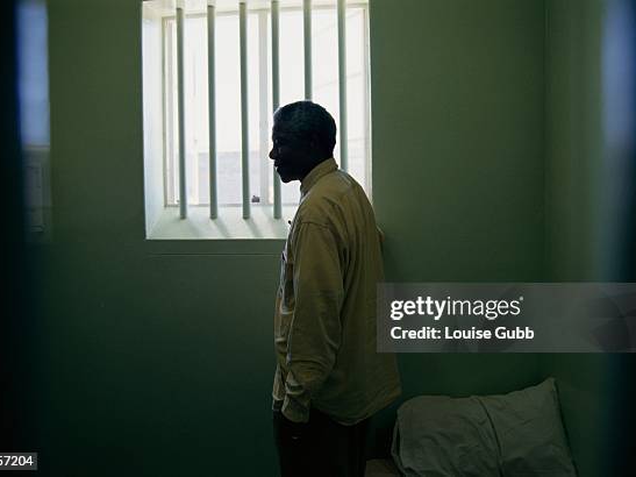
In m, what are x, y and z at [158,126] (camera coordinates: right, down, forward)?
(-0.71, -0.50, 2.21)

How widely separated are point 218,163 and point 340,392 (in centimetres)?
131

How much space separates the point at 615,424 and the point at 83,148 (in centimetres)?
217

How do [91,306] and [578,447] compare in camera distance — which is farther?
[91,306]

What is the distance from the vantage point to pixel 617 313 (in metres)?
1.35

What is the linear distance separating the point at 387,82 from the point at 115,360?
1.60 m

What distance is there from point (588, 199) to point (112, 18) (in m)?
1.96

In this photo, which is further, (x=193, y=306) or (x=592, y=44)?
(x=193, y=306)

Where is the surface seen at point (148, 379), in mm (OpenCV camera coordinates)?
(-714, 594, 2080)

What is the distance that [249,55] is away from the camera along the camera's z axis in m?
2.13

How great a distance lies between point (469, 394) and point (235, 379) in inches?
36.4

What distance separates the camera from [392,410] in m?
1.93

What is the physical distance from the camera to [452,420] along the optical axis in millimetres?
1718

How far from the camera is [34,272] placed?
0.43 metres

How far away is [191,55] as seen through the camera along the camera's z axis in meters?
2.19

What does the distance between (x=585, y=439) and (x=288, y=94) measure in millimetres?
1652

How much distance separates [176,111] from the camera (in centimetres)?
225

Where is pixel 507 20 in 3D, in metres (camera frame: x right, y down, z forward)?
(0.71, -0.82, 1.86)

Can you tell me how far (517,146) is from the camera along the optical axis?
187cm

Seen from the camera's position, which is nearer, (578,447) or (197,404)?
(578,447)

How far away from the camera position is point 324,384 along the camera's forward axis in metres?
1.20
